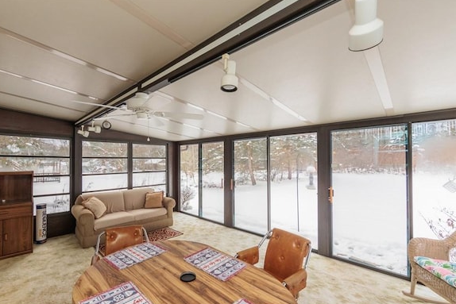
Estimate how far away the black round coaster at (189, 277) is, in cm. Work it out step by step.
Opposite edges: (179, 277), (196, 277)
Physical size ≈ 12.4 cm
Size in the image = 196 − 179 = 17 px
Focal length ≈ 200 px
Depth = focal length × physical size / size in the image = 200 × 12.4 / 17 = 145.9 cm
